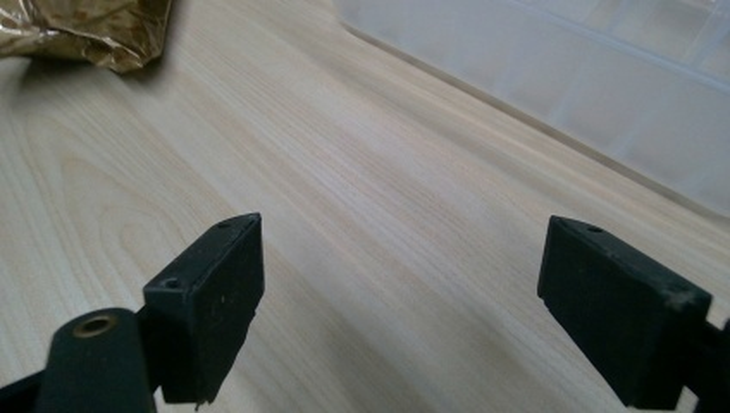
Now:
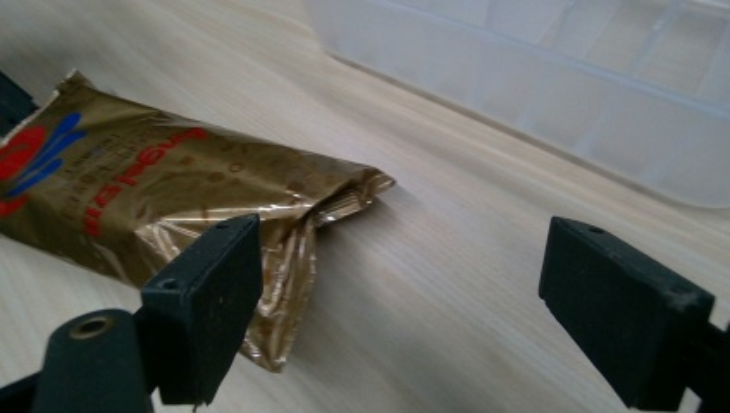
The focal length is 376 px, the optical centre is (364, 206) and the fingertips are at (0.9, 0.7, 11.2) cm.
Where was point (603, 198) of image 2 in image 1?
[633, 204]
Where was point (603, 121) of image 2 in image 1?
[648, 121]
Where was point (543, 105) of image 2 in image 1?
[582, 99]
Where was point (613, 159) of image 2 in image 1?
[650, 163]
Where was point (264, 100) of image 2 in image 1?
[271, 69]
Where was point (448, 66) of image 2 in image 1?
[480, 47]
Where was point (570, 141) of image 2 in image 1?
[604, 142]
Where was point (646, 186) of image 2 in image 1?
[680, 194]
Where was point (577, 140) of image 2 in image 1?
[612, 141]
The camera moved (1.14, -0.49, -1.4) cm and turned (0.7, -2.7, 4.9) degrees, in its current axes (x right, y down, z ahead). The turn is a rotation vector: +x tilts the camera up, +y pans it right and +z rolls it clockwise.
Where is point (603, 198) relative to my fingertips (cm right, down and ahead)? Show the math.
Same point in image 1: (633, 204)
Lens distortion: small
Without the rotation = (633, 204) rotated by (-0.7, 2.7, -4.9) degrees = (660, 184)
Disparity in x = 660 - 603 = 57 px
Pixels from centre = 660 - 364 = 296 px
Depth = (focal length × move right - pixels from centre × move ahead) / disparity = (376 × 1.14 - 296 × (-1.4)) / 57 = (428.64 - (-414.4)) / 57 = 843.04 / 57 = 14.8 cm
Right of the camera = (x - centre x) × depth / focal length = (603 - 364) × 14.8 / 376 = 9.4 cm
Down from the camera = (y - centre y) × depth / focal length = (198 - 206) × 14.8 / 376 = -0.3 cm
From the fingertips = (right, down, depth) - fingertips = (9.4, -0.3, 14.8) - (0.9, 0.7, 11.2) = (8.5, -1.0, 3.6) cm
Between the fingers? no
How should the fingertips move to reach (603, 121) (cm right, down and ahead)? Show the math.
Same point in image 1: (648, 121)
Lens distortion: small
Without the rotation = (648, 121) rotated by (-0.7, 2.7, -4.9) degrees = (667, 97)
Disparity in x = 667 - 603 = 64 px
Pixels from centre = 667 - 364 = 303 px
Depth = (focal length × move right - pixels from centre × move ahead) / disparity = (376 × 1.14 - 303 × (-1.4)) / 64 = (428.64 - (-424.2)) / 64 = 852.84 / 64 = 13.3 cm
Right of the camera = (x - centre x) × depth / focal length = (603 - 364) × 13.3 / 376 = 8.5 cm
Down from the camera = (y - centre y) × depth / focal length = (121 - 206) × 13.3 / 376 = -3.0 cm
From the fingertips = (right, down, depth) - fingertips = (8.5, -3.0, 13.3) - (0.9, 0.7, 11.2) = (7.6, -3.7, 2.1) cm
Between the fingers? no
